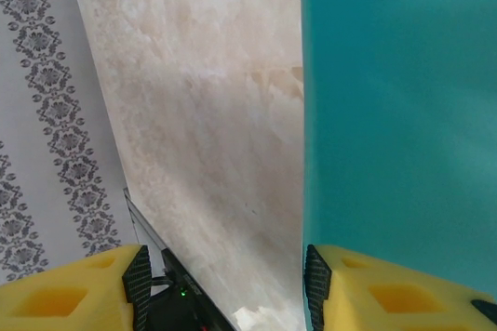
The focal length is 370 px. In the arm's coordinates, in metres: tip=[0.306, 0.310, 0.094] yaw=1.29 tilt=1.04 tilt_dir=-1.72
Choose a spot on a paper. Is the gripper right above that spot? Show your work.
Paper: at (412, 84)
Where the gripper would land: (427, 160)
Offset right in the image ≈ -0.013 m
Offset up in the image ≈ 0.024 m
Image right, in the arm's axes = (cos(yaw), sin(yaw)) = (cos(1.29), sin(1.29)) = (0.277, 0.961)
Image up, in the arm's axes = (-sin(yaw), cos(yaw)) = (-0.961, 0.277)
Move = offset right × image right + offset up × image up = -0.013 × (0.277, 0.961) + 0.024 × (-0.961, 0.277) = (-0.027, -0.006) m
New position = tip + move = (0.306, 0.310) + (-0.027, -0.006) = (0.279, 0.304) m
Distance to move = √((-0.027)² + (-0.006)²) = 0.028 m
Lined up (within 0.02 m)? 0.028 ≥ 0.02, so no
